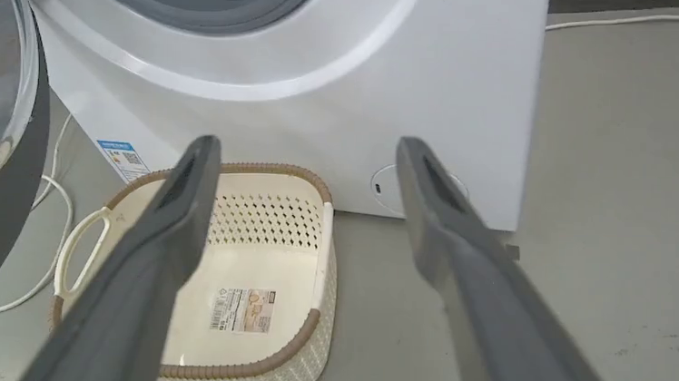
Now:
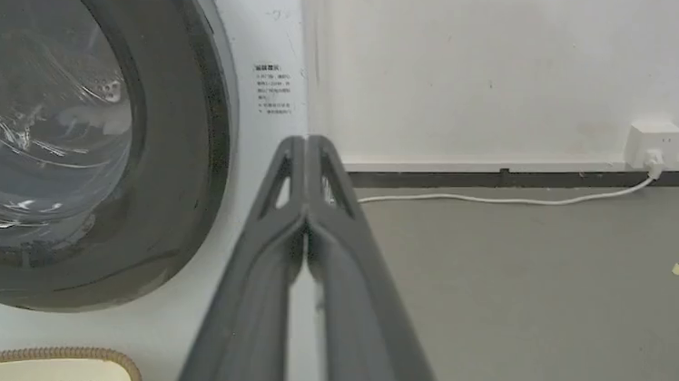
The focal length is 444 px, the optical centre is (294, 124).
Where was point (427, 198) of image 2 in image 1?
[638, 21]
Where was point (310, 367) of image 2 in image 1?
[510, 194]
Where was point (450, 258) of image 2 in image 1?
[673, 89]
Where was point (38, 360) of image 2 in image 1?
[227, 175]
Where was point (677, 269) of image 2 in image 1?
out of view
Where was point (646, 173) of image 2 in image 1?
out of view
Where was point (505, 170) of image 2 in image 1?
out of view
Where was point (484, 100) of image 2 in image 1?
out of view
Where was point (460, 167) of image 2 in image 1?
out of view
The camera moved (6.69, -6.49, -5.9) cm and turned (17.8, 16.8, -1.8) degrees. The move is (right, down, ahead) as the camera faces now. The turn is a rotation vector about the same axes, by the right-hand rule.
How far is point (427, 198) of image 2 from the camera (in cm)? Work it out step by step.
Match in image 1: (638, 21)
Lens distortion: too large to triangulate
Estimated depth ≈ 100.8 cm
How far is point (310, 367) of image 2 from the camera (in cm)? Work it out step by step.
Match in image 1: (510, 194)
Lens distortion: small
With the camera's turn undone = (510, 194) rotated by (-17.8, -16.8, 1.8) degrees = (374, 339)
Shift in x = 374 − 310 = 64 px
Pixels from centre = 374 − 294 = 80 px
Depth = (focal length × move right − pixels from centre × move ahead) / shift = (444 × 6.69 − 80 × (-5.9)) / 64 = (2970.36 − (-472)) / 64 = 3442.36 / 64 = 53.8 cm
